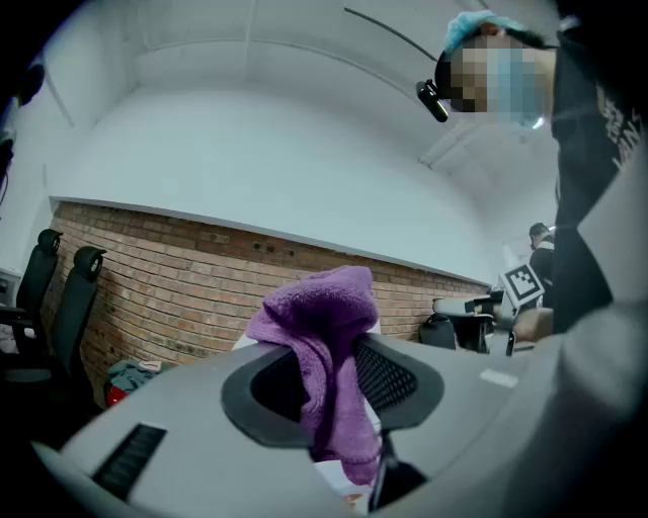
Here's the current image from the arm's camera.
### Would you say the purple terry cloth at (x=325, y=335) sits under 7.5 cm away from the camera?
No.

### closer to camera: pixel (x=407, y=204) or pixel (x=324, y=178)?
Pixel (x=324, y=178).

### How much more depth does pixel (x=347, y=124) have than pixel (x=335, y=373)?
106.4 cm.

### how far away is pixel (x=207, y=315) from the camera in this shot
61.3 cm.

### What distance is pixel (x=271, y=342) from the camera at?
8.9 cm.

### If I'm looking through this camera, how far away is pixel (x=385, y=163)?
117.4 cm.

